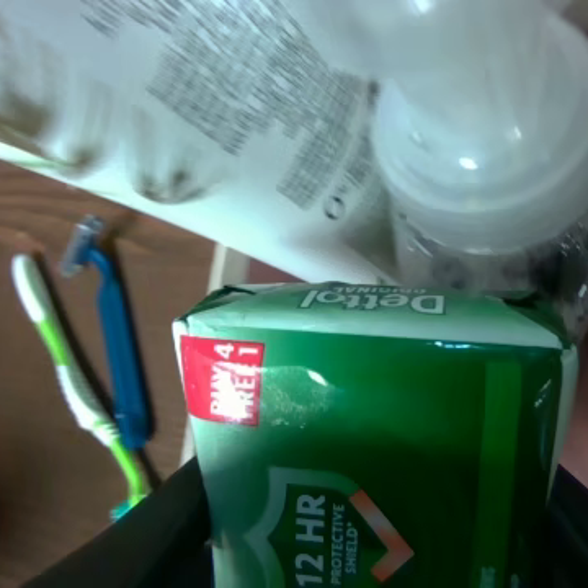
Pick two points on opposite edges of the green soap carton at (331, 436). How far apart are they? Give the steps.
Real size ~ 4.8 cm
Edges: (195, 436), (564, 436)
Apparent size = 564 - 195 = 369 px
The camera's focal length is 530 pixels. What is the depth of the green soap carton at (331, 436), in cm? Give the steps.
Distance from the camera = focal length * real size / apparent size = 530 * 4.8 / 369 = 6.9 cm
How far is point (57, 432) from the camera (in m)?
0.26
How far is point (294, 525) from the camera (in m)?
0.07
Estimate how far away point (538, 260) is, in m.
0.10
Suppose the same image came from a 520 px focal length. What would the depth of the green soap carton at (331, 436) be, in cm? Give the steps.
Distance from the camera = focal length * real size / apparent size = 520 * 4.8 / 369 = 6.8 cm
